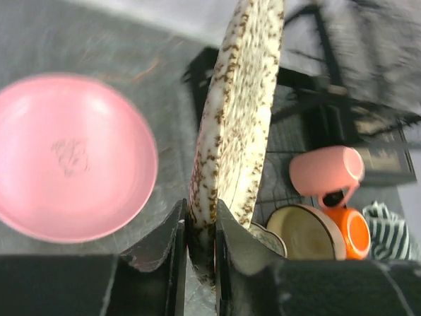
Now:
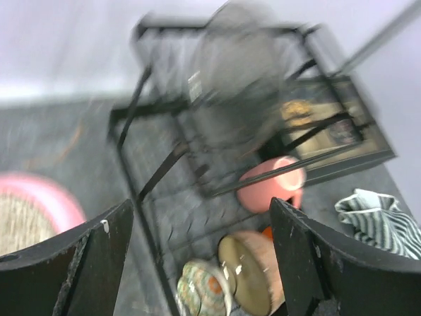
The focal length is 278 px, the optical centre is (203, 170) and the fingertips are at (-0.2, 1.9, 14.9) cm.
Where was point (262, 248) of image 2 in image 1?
[330, 225]
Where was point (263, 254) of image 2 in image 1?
[332, 230]
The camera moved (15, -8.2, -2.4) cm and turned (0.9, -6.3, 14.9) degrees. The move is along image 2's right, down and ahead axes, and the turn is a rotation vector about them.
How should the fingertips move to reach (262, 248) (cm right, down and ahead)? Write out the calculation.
Match in image 1: (330, 225)
Lens distortion: small
Corrected for the turn = (330, 225) rotated by (-0.9, 6.3, -14.9) degrees = (381, 192)
Parallax in x = 381 - 262 = 119 px
Pixels from centre = 381 - 203 = 178 px
Depth = (focal length * move right - pixels from centre * move ahead) / parallax = (278 * 15 - 178 * (-2.4)) / 119 = (4170 - (-427.2)) / 119 = 4597.2 / 119 = 38.6 cm
Right of the camera = (x - centre x) * depth / focal length = (262 - 203) * 38.6 / 278 = 8.2 cm
Down from the camera = (y - centre y) * depth / focal length = (248 - 170) * 38.6 / 278 = 10.8 cm
Offset = (right, down, depth) - fingertips = (8.2, 10.8, 38.6) - (-0.2, 1.9, 14.9) = (8.4, 8.9, 23.7) cm
Between the fingers? no
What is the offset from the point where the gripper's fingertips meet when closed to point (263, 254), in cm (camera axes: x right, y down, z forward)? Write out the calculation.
Match in image 1: (332, 230)
Lens distortion: small
Corrected for the turn = (332, 230) rotated by (-0.9, 6.3, -14.9) degrees = (384, 197)
Parallax in x = 384 - 263 = 121 px
Pixels from centre = 384 - 203 = 181 px
Depth = (focal length * move right - pixels from centre * move ahead) / parallax = (278 * 15 - 181 * (-2.4)) / 121 = (4170 - (-434.4)) / 121 = 4604.4 / 121 = 38.1 cm
Right of the camera = (x - centre x) * depth / focal length = (263 - 203) * 38.1 / 278 = 8.2 cm
Down from the camera = (y - centre y) * depth / focal length = (254 - 170) * 38.1 / 278 = 11.5 cm
Offset = (right, down, depth) - fingertips = (8.2, 11.5, 38.1) - (-0.2, 1.9, 14.9) = (8.4, 9.6, 23.2) cm
Between the fingers? no
